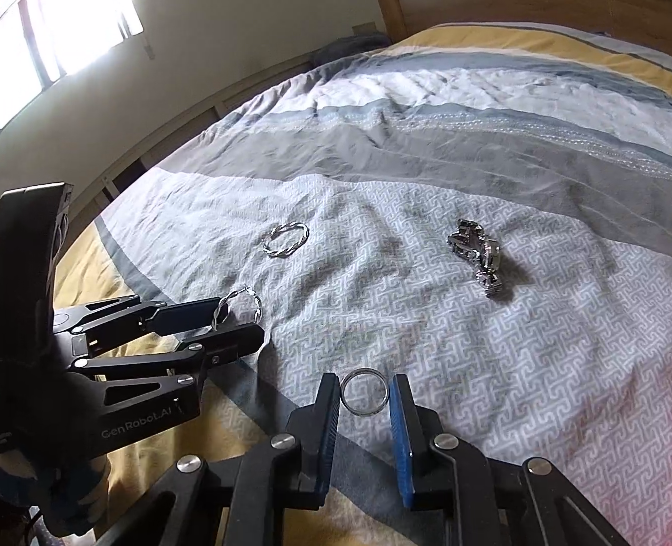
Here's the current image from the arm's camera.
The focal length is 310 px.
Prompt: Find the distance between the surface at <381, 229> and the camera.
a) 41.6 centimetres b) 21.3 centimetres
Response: b) 21.3 centimetres

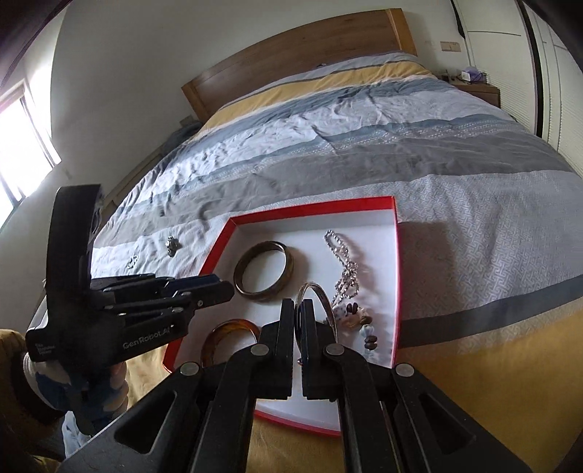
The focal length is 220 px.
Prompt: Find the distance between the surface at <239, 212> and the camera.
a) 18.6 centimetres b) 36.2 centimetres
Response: b) 36.2 centimetres

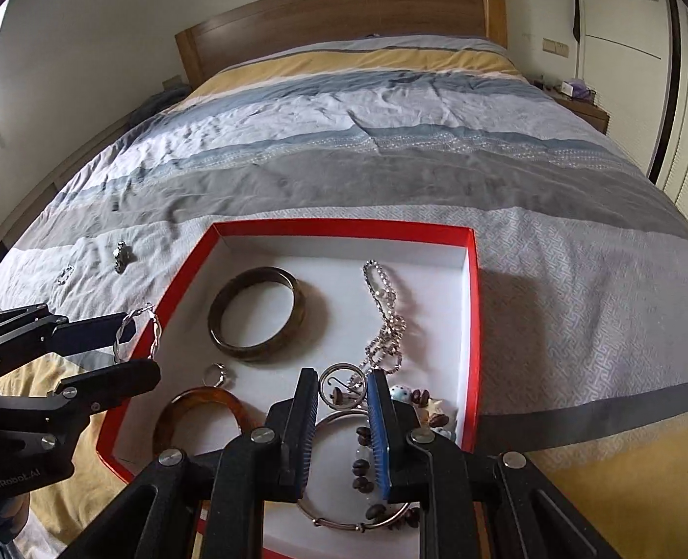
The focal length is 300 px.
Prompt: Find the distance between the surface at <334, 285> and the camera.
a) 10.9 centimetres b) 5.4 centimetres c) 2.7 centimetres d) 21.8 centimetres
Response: d) 21.8 centimetres

